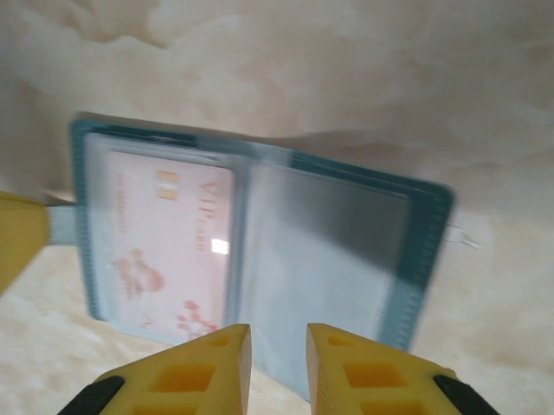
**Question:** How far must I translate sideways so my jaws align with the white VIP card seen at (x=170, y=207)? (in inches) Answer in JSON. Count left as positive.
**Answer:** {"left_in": 1.7}

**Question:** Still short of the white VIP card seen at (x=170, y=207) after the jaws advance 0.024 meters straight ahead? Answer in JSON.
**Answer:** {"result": true}

